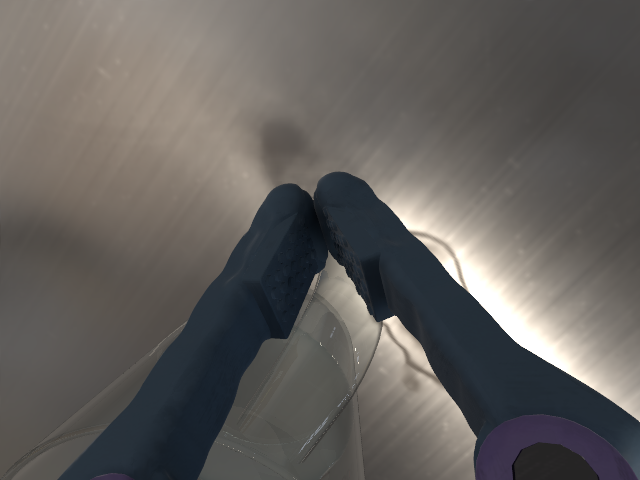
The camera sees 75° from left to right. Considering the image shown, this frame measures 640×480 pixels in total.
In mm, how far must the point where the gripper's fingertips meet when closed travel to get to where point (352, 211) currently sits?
26

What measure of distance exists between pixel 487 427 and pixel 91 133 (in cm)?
25.2

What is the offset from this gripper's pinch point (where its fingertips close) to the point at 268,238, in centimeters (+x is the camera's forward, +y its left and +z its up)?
(-2.4, 1.4, -0.8)

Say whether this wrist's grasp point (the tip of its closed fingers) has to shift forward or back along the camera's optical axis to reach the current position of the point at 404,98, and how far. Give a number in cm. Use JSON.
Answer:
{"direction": "forward", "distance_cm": 8.4}

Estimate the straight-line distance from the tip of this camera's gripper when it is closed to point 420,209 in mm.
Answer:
112

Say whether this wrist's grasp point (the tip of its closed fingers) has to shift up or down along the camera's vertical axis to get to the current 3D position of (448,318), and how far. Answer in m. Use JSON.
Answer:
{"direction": "down", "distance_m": 0.022}

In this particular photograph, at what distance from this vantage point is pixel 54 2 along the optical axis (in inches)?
8.86

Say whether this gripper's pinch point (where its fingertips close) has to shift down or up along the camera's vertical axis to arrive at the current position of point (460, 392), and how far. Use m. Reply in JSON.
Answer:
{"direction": "down", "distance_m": 0.035}

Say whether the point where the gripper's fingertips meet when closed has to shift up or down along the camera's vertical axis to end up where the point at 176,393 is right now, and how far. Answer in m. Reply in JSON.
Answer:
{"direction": "down", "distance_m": 0.037}

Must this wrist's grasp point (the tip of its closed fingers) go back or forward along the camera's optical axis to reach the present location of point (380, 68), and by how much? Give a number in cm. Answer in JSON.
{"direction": "forward", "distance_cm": 8.2}

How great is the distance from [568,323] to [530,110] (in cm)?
12.1

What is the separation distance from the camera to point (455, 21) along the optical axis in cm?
20.9

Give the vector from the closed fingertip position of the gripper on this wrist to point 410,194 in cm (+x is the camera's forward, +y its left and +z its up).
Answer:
(9.5, -4.9, 1.7)

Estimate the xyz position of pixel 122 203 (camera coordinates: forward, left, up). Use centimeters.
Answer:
(24.9, 11.7, 2.2)

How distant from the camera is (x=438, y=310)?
79mm

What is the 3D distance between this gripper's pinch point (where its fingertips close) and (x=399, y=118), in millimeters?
111

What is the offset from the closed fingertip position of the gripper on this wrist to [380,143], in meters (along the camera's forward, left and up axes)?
(0.091, -0.032, 0.044)

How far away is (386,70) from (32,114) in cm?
20.1

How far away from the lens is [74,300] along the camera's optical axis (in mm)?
267

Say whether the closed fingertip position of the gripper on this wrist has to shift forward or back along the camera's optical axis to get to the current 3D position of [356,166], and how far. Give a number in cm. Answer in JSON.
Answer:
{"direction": "forward", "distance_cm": 9.5}
